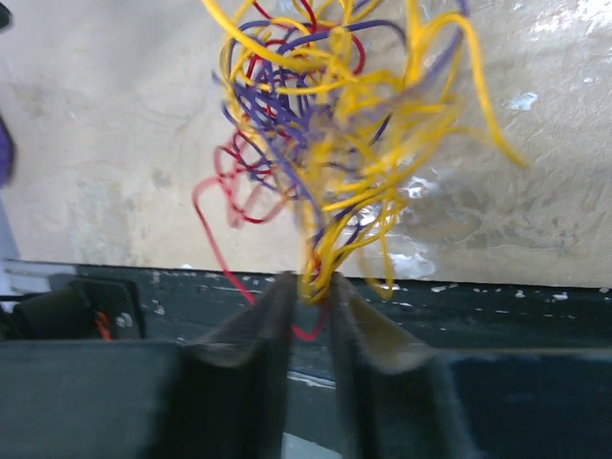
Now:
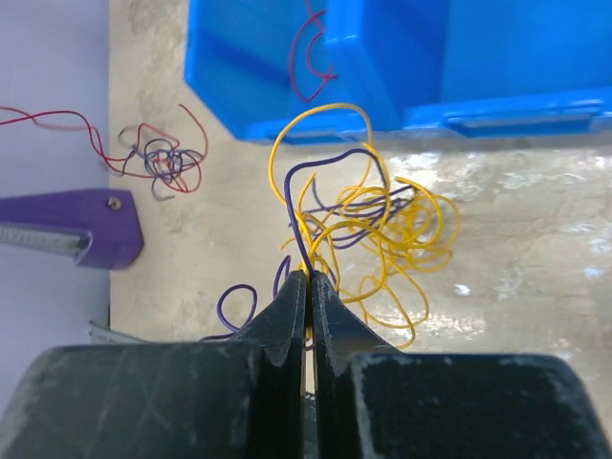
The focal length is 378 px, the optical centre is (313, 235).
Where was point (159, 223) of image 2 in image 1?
[19, 111]
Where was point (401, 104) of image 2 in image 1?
out of view
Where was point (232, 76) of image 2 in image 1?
out of view
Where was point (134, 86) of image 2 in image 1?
out of view
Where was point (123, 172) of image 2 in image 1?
out of view
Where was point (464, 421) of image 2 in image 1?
on the gripper
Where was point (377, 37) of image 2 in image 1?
out of view
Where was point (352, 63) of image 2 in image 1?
out of view
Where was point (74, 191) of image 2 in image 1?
out of view
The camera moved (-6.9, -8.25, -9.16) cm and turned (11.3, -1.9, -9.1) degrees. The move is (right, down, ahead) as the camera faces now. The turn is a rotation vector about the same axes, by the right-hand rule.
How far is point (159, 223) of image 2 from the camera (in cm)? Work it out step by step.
Same point in image 1: (19, 111)
Lens distortion: small
Corrected for the turn = (19, 111) rotated by (-11.3, 1.9, 9.1) degrees = (69, 151)
Shift in x = 69 - 159 = -90 px
Pixels from centre = 69 - 313 = -244 px
Depth = (focal length * move right - pixels from centre * move ahead) / shift = (378 * (-6.9) - (-244) * (-9.16)) / (-90) = (-2608.2 - 2235.04) / (-90) = -4843.24 / (-90) = 53.8 cm
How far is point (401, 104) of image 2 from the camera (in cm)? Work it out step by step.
Same point in image 1: out of view, so can't triangulate
Depth by eye ≈ 23.2 cm
